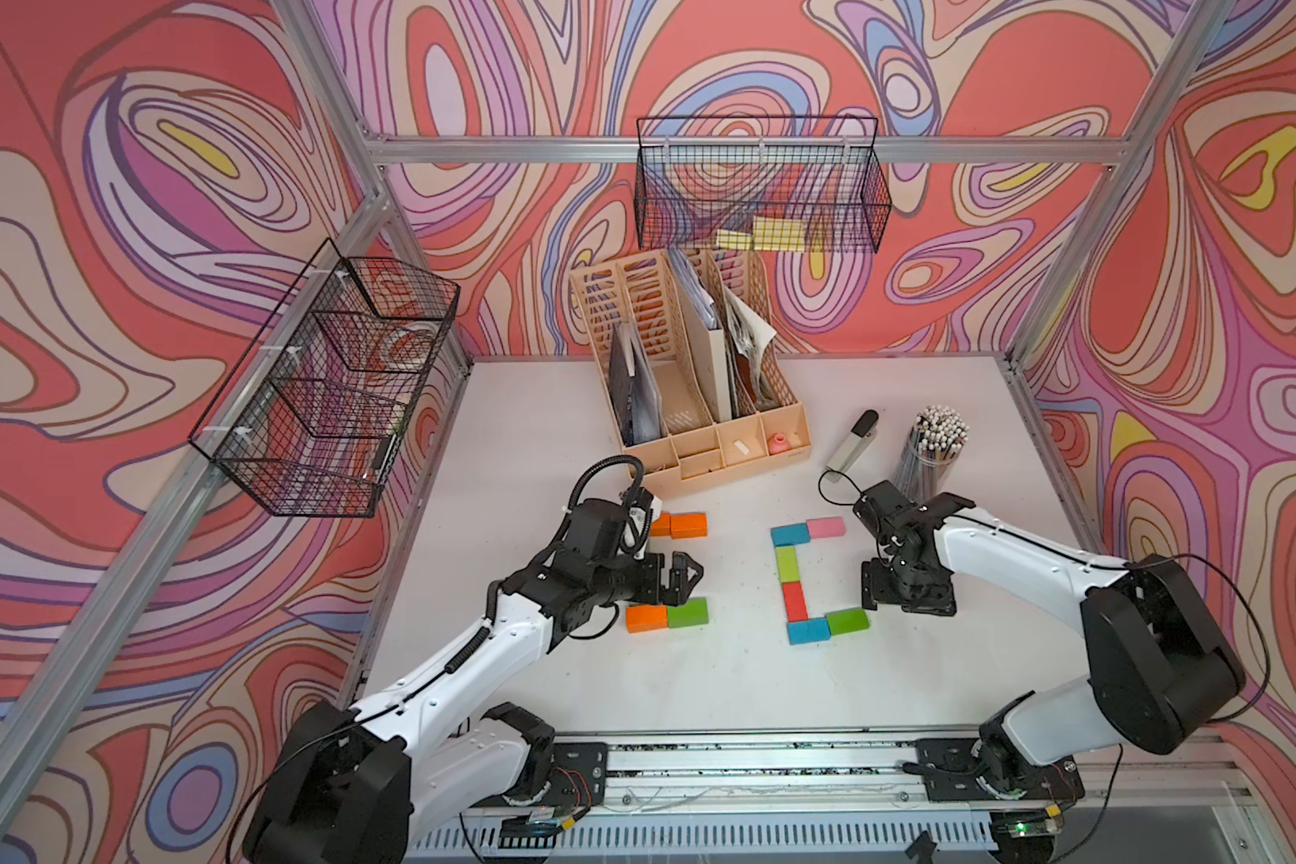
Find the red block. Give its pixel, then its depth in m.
(795, 602), 0.892 m
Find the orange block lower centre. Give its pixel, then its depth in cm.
(639, 620), 86.2 cm
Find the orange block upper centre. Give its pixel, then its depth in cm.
(695, 524), 97.1 cm
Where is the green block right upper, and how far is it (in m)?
(695, 612), 0.876 m
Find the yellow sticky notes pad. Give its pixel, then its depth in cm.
(754, 239), 86.7 cm
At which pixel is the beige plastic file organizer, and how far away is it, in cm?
(699, 394), 105.1 cm
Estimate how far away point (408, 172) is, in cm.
95.4
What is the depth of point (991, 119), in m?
0.912
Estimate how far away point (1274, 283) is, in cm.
69.6
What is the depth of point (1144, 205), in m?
0.915
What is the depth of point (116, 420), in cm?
54.4
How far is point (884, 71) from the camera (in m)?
0.861
